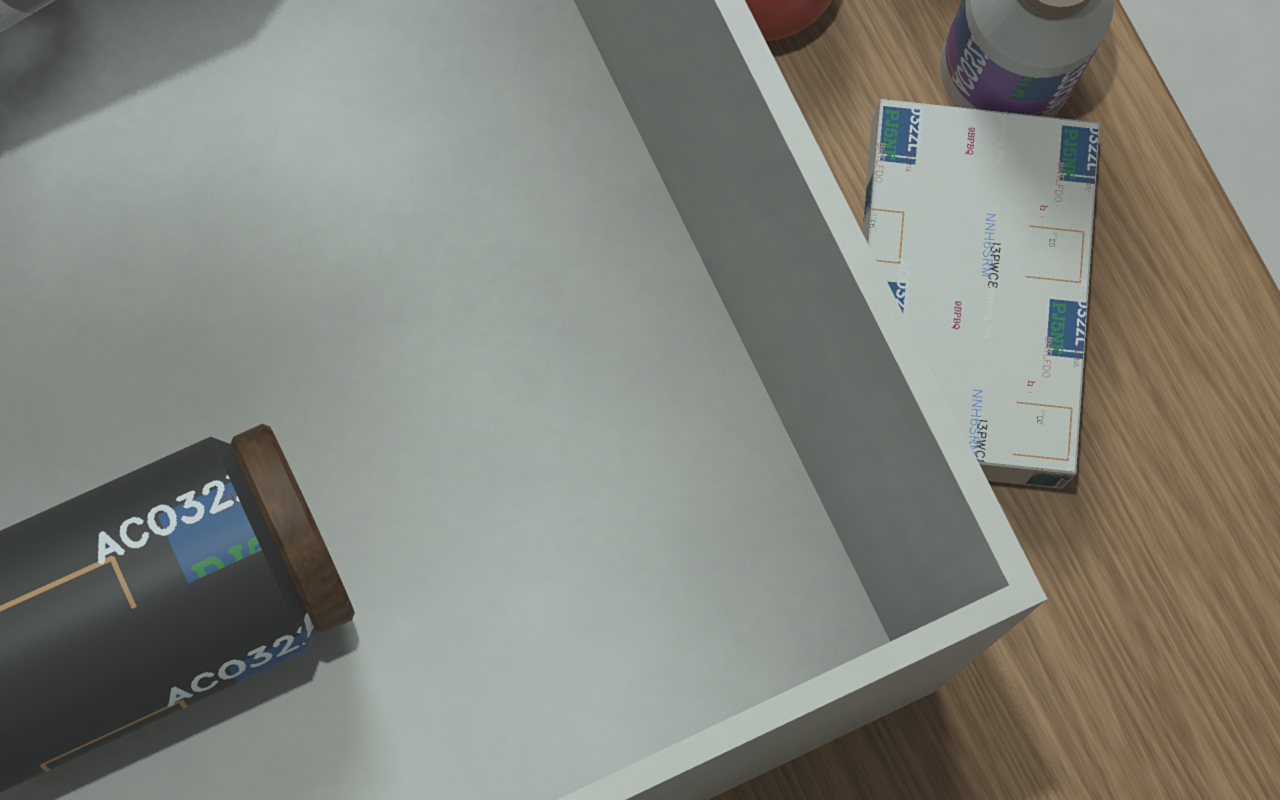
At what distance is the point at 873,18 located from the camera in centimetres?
112.1

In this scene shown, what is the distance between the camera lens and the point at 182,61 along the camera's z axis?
1.102 meters

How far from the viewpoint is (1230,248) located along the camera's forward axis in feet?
3.634

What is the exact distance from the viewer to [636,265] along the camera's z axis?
1.093 metres

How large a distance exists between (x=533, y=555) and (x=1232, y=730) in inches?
10.25

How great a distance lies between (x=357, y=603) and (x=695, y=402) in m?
0.143

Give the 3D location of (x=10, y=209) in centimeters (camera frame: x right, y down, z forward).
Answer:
(-23.1, -7.0, 108.6)

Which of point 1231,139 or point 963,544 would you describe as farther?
point 1231,139

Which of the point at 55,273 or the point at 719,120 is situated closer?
the point at 719,120

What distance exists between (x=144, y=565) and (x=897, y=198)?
30.4cm

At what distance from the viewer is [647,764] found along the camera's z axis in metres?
0.836

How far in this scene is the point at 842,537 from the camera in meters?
1.067

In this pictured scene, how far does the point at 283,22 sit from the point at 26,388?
0.548 ft

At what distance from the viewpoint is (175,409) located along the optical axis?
42.24 inches

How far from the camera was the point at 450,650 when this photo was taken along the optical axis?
1059mm

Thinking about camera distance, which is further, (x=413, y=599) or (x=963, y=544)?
(x=413, y=599)

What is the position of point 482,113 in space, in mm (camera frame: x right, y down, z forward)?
(-59, -107, 1102)
